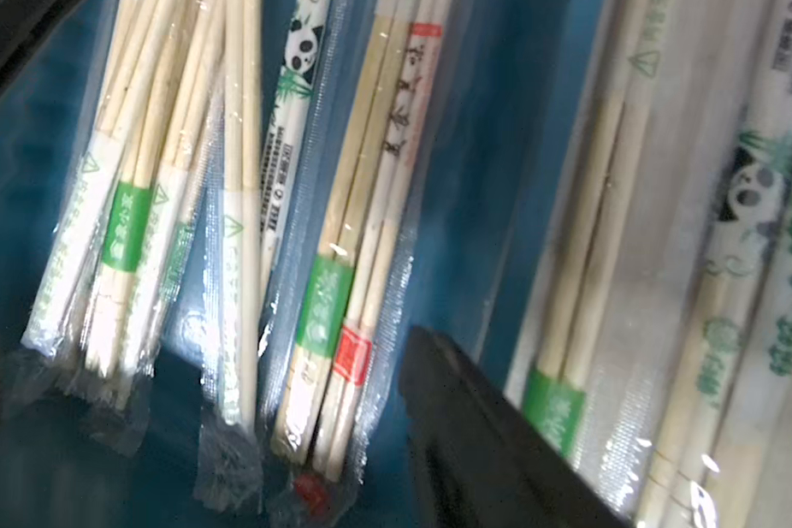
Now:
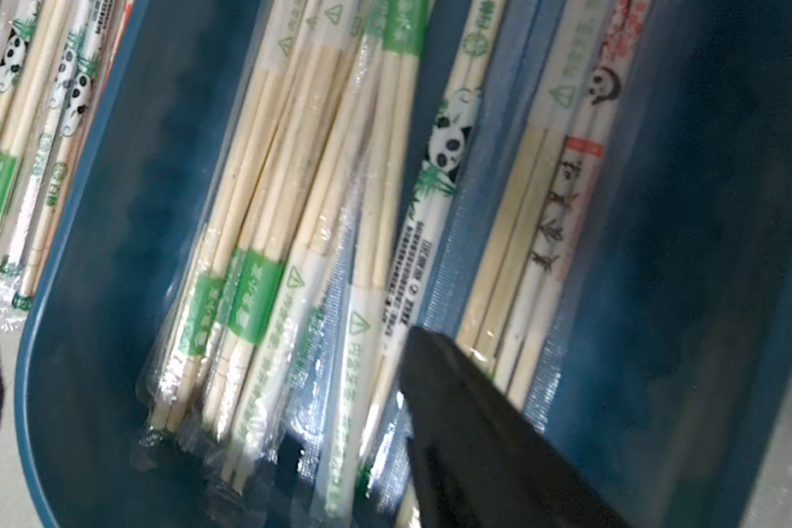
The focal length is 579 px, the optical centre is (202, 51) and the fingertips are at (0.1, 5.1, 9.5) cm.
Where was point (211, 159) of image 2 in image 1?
[82, 92]
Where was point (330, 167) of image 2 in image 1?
[190, 81]
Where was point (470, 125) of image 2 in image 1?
[321, 24]
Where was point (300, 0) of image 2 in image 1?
out of view
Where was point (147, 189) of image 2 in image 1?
[31, 127]
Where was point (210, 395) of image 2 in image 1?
[92, 329]
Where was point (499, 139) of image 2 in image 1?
[350, 35]
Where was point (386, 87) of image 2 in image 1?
out of view
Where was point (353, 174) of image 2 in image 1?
[214, 83]
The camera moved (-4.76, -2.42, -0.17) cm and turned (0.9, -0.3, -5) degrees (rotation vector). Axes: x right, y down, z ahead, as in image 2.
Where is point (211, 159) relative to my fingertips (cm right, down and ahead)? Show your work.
Match in image 1: (82, 92)
Lens distortion: small
Corrected for the turn = (82, 92) rotated by (-0.9, 0.3, 5) degrees = (82, 91)
Shift in x = 82 - 211 = -129 px
Pixels from centre = 82 - 202 = -120 px
Depth = (focal length × move right - pixels from centre × move ahead) / shift = (579 × (-4.76) - (-120) × (-0.17)) / (-129) = (-2756.04 - 20.4) / (-129) = -2776.44 / (-129) = 21.5 cm
Right of the camera ≈ 0.3 cm
Down from the camera ≈ 3.8 cm
Offset = (right, down, depth) - fingertips = (0.3, 3.8, 21.5) - (0.1, 5.1, 9.5) = (0.2, -1.3, 12.0) cm
Would the fingertips close on that exact spot? no
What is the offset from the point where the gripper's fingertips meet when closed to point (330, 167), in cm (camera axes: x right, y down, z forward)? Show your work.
Match in image 1: (190, 81)
Lens distortion: small
Corrected for the turn = (190, 81) rotated by (-0.9, 0.3, 5) degrees = (190, 89)
Shift in x = 190 - 330 = -140 px
Pixels from centre = 190 - 202 = -12 px
Depth = (focal length × move right - pixels from centre × move ahead) / shift = (579 × (-4.76) - (-12) × (-0.17)) / (-140) = (-2756.04 - 2.04) / (-140) = -2758.08 / (-140) = 19.7 cm
Right of the camera ≈ 4.4 cm
Down from the camera ≈ 3.7 cm
Offset = (right, down, depth) - fingertips = (4.4, 3.7, 19.7) - (0.1, 5.1, 9.5) = (4.3, -1.4, 10.2) cm
Would the fingertips close on that exact spot? no
